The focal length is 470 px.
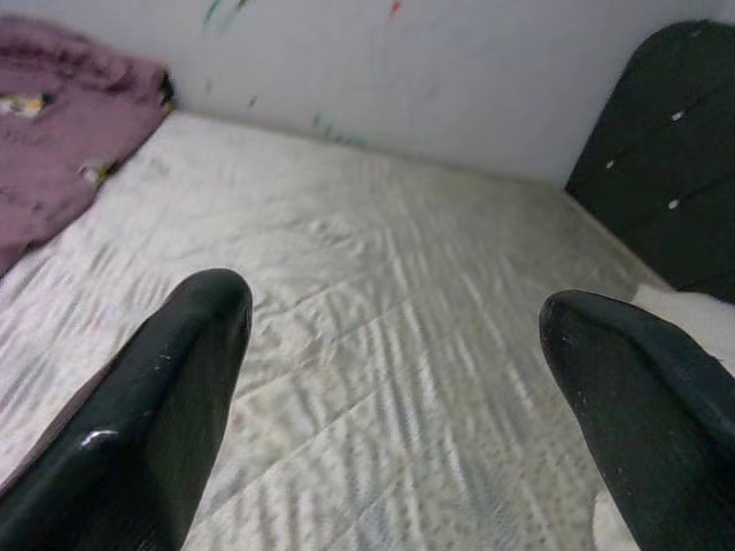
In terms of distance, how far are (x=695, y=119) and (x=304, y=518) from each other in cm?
122.7

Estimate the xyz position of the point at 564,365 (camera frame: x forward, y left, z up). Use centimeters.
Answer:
(9.3, -3.8, -1.8)

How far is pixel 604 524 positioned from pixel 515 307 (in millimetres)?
422

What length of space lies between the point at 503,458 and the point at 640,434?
0.543m

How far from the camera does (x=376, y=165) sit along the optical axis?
1281mm

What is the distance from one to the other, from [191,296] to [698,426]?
0.079 m

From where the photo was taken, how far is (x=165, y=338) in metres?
0.071

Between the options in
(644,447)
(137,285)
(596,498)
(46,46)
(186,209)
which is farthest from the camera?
(46,46)

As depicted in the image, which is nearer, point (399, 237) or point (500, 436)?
point (500, 436)

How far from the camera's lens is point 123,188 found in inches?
33.84

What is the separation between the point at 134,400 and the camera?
2.38 inches

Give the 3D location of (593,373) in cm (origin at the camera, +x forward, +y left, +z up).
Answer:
(8.3, -3.9, -1.7)

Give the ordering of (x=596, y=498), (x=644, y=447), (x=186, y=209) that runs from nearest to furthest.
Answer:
1. (x=644, y=447)
2. (x=596, y=498)
3. (x=186, y=209)

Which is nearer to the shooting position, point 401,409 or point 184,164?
point 401,409

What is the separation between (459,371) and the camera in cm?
67.4

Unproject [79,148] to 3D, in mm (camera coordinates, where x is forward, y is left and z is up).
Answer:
(884, 551, 240)

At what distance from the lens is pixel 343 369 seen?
62.1 cm

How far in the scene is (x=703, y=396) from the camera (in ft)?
0.201

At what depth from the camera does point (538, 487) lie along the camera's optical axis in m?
0.541

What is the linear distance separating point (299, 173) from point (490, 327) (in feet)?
1.932

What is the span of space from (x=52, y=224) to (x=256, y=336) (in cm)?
37.0

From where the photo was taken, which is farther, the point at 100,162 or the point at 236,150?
the point at 236,150

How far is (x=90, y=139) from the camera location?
925 millimetres
